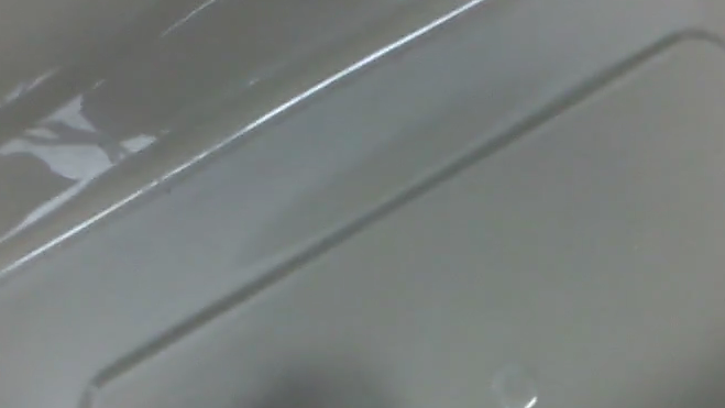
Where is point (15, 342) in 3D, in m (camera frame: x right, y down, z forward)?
(-0.075, 0.030, 0.211)

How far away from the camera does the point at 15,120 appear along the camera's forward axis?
0.615 ft

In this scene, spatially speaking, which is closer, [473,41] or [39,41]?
[39,41]

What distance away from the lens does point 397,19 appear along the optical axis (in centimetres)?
23.7

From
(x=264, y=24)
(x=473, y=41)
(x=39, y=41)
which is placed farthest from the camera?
(x=473, y=41)

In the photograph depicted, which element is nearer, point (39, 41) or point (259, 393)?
point (39, 41)

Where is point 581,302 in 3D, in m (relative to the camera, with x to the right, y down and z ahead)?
(0.049, 0.022, 0.227)

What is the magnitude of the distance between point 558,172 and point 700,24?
5.1cm

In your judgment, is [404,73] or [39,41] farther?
[404,73]

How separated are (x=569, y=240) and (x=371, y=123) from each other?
5.2 cm

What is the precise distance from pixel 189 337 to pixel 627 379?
98 millimetres

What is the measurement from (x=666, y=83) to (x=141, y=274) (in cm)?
13.0

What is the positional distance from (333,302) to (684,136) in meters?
0.091

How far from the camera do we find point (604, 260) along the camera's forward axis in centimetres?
23.0

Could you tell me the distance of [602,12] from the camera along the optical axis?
0.802 ft

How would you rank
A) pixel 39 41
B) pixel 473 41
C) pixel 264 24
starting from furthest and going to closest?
pixel 473 41, pixel 264 24, pixel 39 41

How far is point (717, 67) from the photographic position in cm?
24.4

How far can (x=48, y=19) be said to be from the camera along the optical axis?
0.169 m

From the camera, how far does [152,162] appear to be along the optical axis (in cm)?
22.4

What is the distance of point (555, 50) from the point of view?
24.1cm

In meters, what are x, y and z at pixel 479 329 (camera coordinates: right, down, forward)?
(0.026, 0.028, 0.223)

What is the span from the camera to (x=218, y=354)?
0.215m
